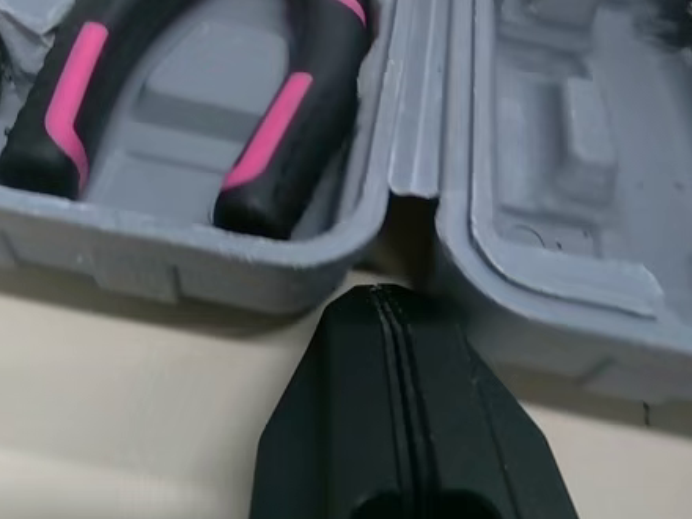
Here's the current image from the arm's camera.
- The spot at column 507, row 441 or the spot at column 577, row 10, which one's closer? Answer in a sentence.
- Checking the spot at column 577, row 10 against the spot at column 507, row 441, the one with less depth is the spot at column 507, row 441.
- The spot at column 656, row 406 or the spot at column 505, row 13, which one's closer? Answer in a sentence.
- Checking the spot at column 505, row 13 against the spot at column 656, row 406, the one with less depth is the spot at column 656, row 406.
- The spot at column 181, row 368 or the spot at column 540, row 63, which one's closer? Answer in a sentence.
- Checking the spot at column 540, row 63 against the spot at column 181, row 368, the one with less depth is the spot at column 181, row 368.
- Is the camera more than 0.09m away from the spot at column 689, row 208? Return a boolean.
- True
